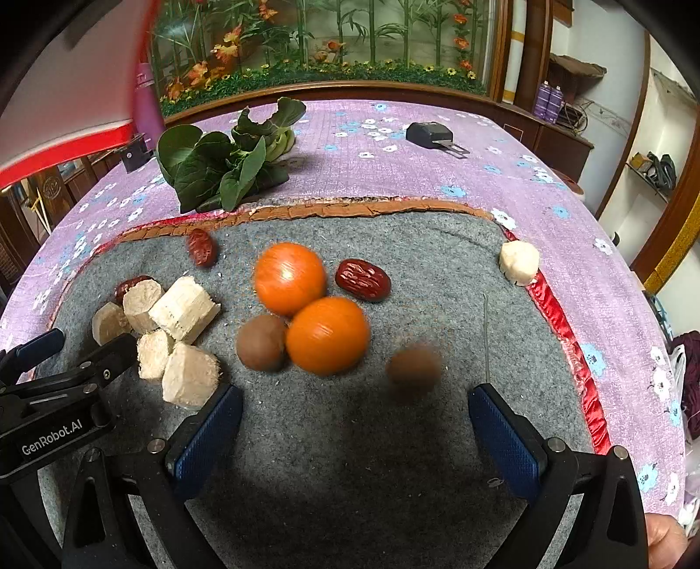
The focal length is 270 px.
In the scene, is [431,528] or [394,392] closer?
[431,528]

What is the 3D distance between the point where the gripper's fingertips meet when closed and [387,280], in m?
0.056

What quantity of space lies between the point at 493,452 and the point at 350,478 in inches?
2.19

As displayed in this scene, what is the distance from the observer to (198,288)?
117 mm

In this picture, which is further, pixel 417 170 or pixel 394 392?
pixel 417 170

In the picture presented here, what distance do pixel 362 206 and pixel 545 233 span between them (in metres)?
0.167

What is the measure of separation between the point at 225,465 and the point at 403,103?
2.032 ft

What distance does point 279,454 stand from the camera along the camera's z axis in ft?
0.317

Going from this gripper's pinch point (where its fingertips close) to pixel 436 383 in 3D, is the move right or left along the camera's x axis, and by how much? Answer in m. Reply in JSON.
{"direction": "right", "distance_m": 0.037}

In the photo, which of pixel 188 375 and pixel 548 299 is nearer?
pixel 188 375

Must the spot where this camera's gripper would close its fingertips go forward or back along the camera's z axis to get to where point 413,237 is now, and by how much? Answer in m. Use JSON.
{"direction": "forward", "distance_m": 0.039}

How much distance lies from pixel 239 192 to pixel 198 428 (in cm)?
16.4

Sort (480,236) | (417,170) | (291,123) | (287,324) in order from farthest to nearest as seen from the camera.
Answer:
(417,170) > (291,123) > (480,236) > (287,324)

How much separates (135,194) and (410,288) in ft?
1.268

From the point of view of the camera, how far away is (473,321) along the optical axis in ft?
0.432

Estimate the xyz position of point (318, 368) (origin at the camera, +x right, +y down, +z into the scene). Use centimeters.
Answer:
(-1.3, 2.2, 10.2)

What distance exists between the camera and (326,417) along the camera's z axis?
4.20 inches

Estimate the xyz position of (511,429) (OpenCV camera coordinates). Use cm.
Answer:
(5.3, 3.9, 7.1)

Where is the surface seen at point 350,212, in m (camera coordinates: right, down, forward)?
(-0.001, -0.067, 0.174)

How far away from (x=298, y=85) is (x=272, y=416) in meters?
1.292

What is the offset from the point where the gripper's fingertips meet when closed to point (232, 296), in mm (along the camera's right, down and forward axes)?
(-68, -45, 13)

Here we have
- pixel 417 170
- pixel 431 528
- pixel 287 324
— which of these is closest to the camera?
pixel 431 528

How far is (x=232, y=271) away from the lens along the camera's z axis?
0.153 m

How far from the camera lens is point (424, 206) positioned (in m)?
0.170

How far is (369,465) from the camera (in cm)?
9.5

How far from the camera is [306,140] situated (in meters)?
0.303

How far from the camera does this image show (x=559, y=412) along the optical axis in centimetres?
9.9
